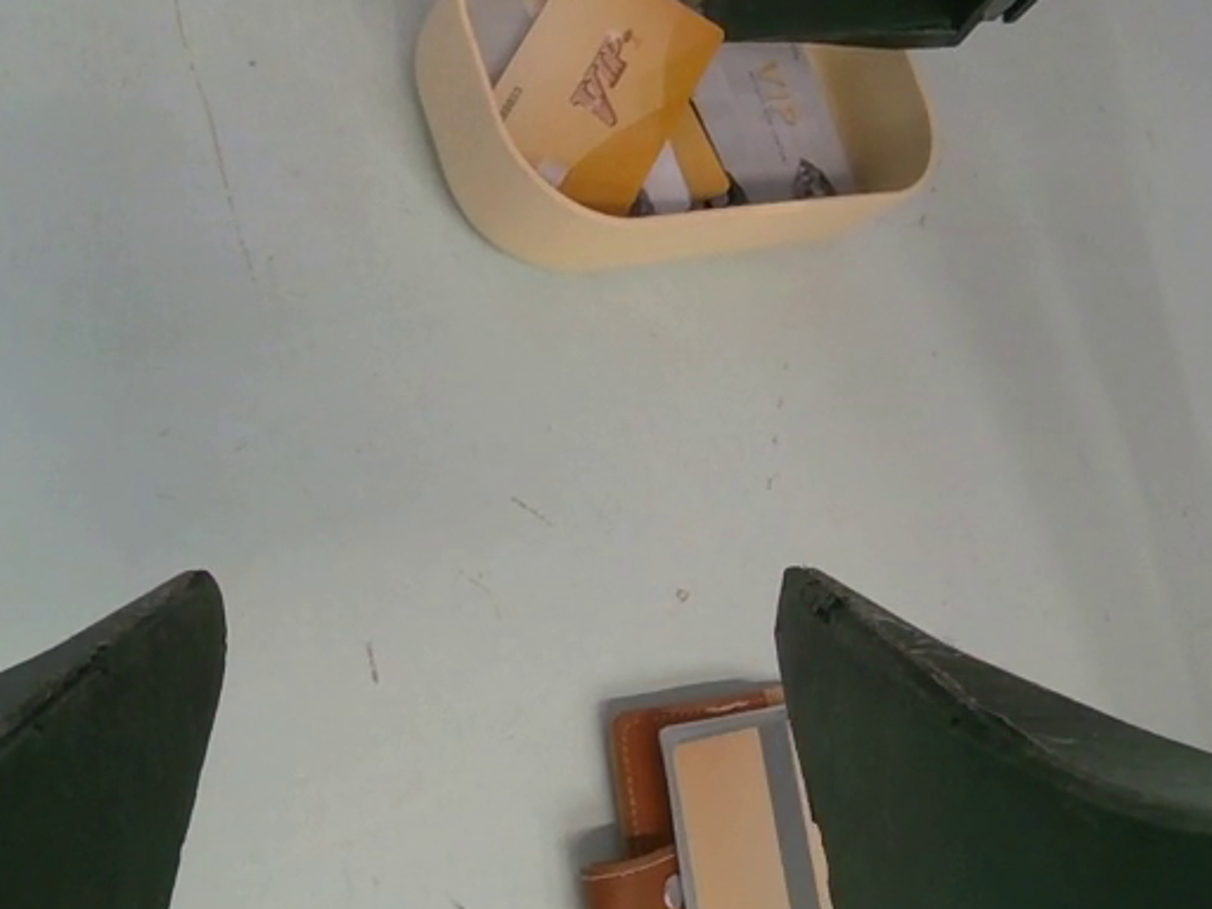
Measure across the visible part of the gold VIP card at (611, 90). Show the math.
Physical size ≈ 5.4 cm
Edges: (526, 37), (672, 129)
Size in the image = √((672 − 526)² + (129 − 37)²) = 173 px
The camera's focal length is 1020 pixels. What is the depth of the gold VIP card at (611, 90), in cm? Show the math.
Distance = focal length × physical size ÷ size in the image = 1020 × 5.4 ÷ 173 = 31.8 cm
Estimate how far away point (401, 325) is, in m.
0.30
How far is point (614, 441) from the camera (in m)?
0.32
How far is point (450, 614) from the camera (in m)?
0.28
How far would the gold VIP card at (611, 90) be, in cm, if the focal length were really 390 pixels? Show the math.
Distance = focal length × physical size ÷ size in the image = 390 × 5.4 ÷ 173 = 12.2 cm
